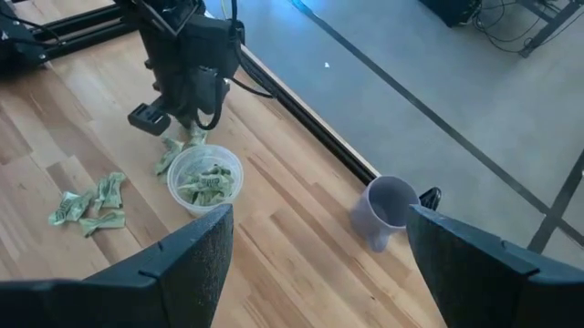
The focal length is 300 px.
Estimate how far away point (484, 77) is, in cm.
219.8
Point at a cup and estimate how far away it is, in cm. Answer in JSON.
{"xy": [384, 204], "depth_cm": 50.7}
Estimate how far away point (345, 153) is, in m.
0.585
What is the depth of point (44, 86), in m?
0.545
